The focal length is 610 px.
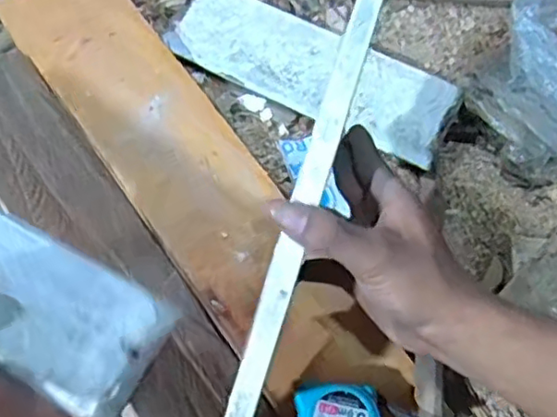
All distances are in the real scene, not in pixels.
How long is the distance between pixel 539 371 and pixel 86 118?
38.6 cm

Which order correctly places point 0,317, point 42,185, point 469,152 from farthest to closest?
1. point 469,152
2. point 42,185
3. point 0,317

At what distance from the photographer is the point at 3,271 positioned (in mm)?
321

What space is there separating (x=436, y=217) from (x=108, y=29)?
1.068 feet

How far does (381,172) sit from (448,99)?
18.9 cm

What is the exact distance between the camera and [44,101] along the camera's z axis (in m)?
0.519

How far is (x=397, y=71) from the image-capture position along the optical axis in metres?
0.554

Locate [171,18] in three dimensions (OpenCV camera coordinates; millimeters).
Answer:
(-99, -175, 592)

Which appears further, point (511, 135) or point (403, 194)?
point (511, 135)

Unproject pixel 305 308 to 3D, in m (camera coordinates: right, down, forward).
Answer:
(0.021, 0.079, 0.474)

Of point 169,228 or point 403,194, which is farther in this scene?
point 169,228

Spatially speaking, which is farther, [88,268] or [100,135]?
[100,135]

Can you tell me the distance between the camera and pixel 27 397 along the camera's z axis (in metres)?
0.284

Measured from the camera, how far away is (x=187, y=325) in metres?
0.466

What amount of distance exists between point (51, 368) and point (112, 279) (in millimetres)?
65

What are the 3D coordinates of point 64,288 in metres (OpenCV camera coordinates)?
(-0.114, 0.043, 0.327)

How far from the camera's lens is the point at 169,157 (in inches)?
20.06

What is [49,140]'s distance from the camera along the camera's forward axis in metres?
0.500

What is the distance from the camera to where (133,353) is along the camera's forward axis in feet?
1.044

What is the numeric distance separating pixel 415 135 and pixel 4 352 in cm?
36.9

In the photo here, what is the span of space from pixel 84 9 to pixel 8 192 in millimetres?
192

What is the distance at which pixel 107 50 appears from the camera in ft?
1.775

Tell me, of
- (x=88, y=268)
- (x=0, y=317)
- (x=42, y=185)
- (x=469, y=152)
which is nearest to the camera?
(x=0, y=317)
